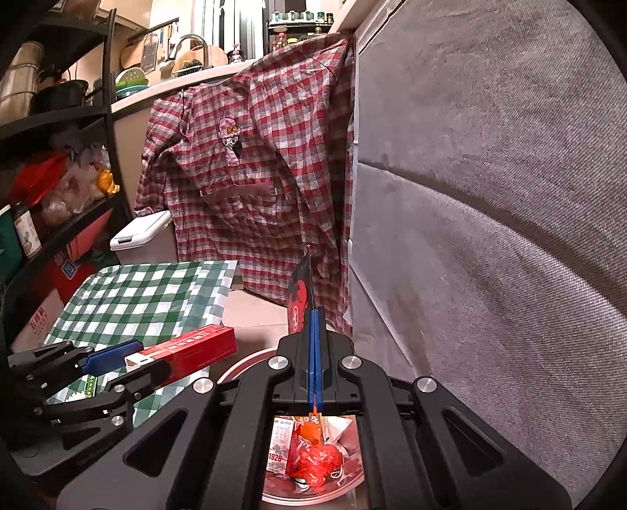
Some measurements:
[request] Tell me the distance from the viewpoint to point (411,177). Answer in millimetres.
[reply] Looks like 212 millimetres.
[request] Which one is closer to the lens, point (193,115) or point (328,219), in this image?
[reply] Pretty sure it's point (328,219).
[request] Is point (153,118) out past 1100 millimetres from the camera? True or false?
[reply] False
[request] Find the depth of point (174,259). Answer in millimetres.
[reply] Estimated at 811 millimetres.
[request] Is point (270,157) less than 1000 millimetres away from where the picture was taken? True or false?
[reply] True
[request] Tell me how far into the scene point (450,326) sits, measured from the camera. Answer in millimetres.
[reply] 162 millimetres or so.
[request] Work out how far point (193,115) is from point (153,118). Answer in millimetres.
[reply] Around 170 millimetres.
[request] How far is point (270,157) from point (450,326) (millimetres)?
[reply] It comes to 572 millimetres.
